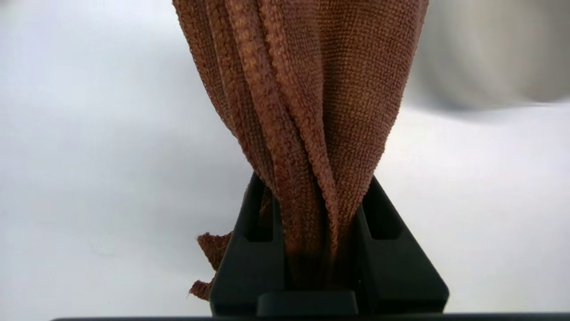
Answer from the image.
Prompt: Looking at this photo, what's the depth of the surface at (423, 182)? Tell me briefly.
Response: Depth: 24.5 centimeters.

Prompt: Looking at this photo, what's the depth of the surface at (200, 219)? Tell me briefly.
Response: Depth: 23.1 centimeters.

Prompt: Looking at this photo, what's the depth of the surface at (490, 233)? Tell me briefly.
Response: Depth: 25.0 centimeters.

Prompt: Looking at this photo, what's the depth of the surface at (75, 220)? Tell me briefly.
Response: Depth: 22.3 centimeters.

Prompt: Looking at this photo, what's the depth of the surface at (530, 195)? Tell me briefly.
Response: Depth: 25.2 centimeters.

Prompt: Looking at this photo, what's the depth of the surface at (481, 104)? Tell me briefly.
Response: Depth: 24.2 centimeters.

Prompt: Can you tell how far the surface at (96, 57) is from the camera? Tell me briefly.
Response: Estimated at 22.3 centimeters.

